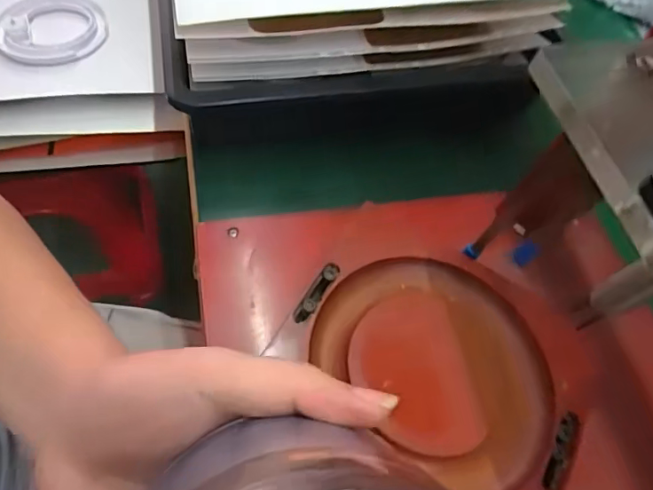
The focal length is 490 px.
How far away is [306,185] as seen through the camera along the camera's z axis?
0.526m

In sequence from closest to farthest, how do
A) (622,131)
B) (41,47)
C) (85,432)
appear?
(85,432) → (622,131) → (41,47)

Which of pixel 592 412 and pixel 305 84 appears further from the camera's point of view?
pixel 305 84

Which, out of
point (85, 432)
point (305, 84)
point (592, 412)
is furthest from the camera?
point (305, 84)

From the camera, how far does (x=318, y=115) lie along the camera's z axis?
42.2 centimetres

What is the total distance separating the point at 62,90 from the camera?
52.0 cm

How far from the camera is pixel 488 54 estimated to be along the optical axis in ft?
1.400

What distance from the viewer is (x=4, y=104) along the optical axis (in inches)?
19.77

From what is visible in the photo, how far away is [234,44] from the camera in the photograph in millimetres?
363

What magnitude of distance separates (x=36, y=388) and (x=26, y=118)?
0.431m

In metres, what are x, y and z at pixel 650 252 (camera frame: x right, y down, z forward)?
(0.106, 0.001, 0.180)

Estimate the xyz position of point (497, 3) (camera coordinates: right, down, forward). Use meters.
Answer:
(0.127, -0.184, 0.374)

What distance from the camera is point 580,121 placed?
0.215 metres

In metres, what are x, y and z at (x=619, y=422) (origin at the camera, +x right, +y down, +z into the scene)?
(0.155, 0.093, 0.300)

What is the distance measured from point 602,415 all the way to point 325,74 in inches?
11.63

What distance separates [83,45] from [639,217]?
58.1cm

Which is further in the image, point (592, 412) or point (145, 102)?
point (145, 102)

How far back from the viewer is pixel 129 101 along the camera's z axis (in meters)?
0.536

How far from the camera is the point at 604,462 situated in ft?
0.974

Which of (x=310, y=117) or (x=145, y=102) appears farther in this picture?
(x=145, y=102)

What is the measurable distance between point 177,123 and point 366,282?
13.98 inches

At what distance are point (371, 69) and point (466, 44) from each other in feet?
0.259

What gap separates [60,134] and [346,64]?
0.354m
